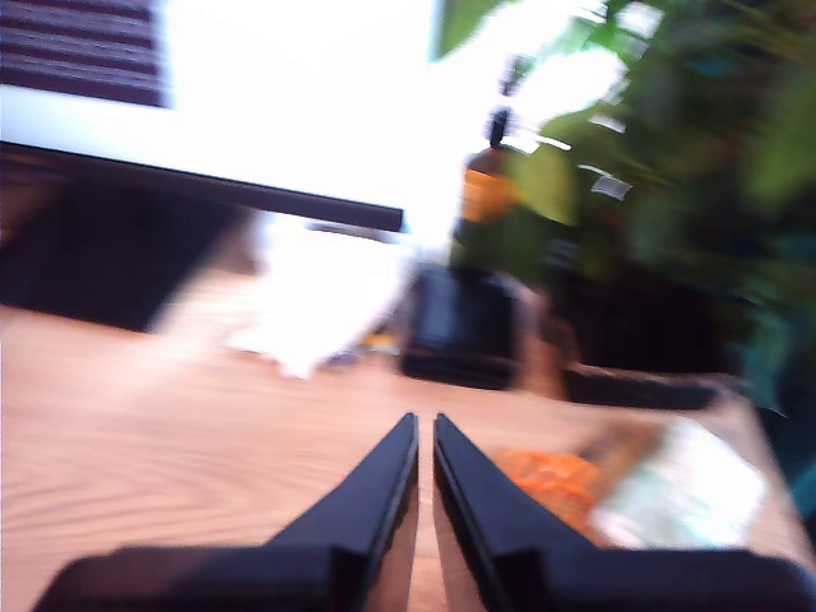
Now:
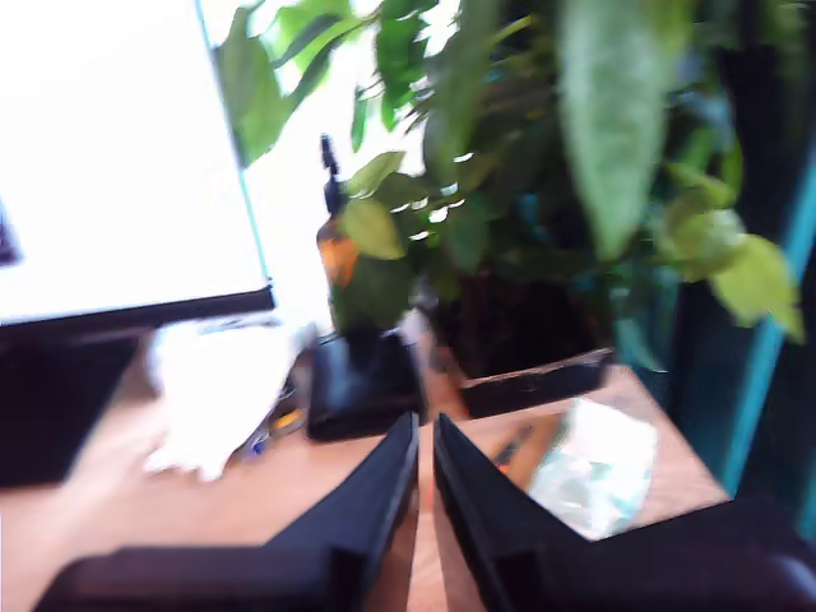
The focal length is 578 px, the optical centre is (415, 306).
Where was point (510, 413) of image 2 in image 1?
[609, 409]
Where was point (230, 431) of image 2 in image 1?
[322, 336]
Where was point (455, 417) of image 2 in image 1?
[550, 395]
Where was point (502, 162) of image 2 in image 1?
[734, 155]
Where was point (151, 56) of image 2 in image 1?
out of view
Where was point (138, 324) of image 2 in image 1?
[266, 203]
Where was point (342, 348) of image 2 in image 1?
[450, 285]
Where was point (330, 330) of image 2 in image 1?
[443, 263]
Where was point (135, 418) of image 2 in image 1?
[229, 289]
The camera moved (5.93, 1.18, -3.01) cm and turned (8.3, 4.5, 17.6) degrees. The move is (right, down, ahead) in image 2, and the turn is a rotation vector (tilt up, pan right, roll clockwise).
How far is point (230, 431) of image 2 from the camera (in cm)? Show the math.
Same point in image 1: (322, 336)
Lens distortion: small
With the camera's turn undone = (322, 336) rotated by (-8.3, -4.5, -17.6) degrees = (300, 456)
Disparity in x = 300 - 230 = 70 px
Pixels from centre = 300 - 415 = -115 px
Depth = (focal length · move right - pixels from centre · move ahead) / disparity = (578 · 5.93 - (-115) · (-3.01)) / 70 = (3427.54 - 346.15) / 70 = 3081.39 / 70 = 44.0 cm
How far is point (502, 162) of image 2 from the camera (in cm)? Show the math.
Same point in image 1: (734, 155)
Lens distortion: small
With the camera's turn undone = (734, 155) rotated by (-8.3, -4.5, -17.6) degrees = (624, 169)
Disparity in x = 624 - 502 = 122 px
Pixels from centre = 624 - 415 = 209 px
Depth = (focal length · move right - pixels from centre · move ahead) / disparity = (578 · 5.93 - 209 · (-3.01)) / 122 = (3427.54 - (-629.09)) / 122 = 4056.63 / 122 = 33.3 cm
